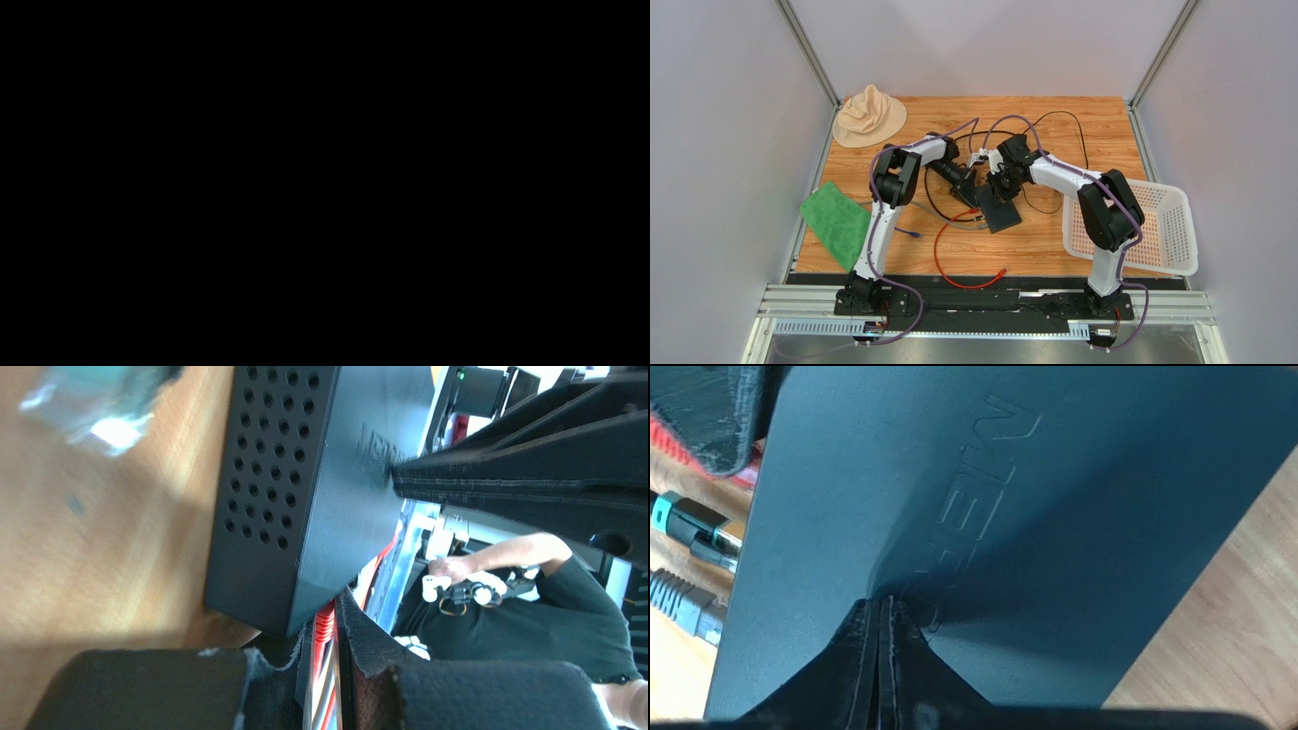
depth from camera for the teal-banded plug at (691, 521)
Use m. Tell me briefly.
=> 0.168 m, roughly.
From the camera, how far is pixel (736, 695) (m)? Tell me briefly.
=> Approximately 0.172 m.
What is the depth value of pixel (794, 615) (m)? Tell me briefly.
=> The camera is 0.155 m from pixel (794, 615).
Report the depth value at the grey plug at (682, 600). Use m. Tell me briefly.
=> I'd estimate 0.180 m.
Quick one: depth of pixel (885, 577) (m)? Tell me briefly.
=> Its depth is about 0.145 m.
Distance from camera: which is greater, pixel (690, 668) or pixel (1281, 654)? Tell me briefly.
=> Pixel (690, 668) is more distant.
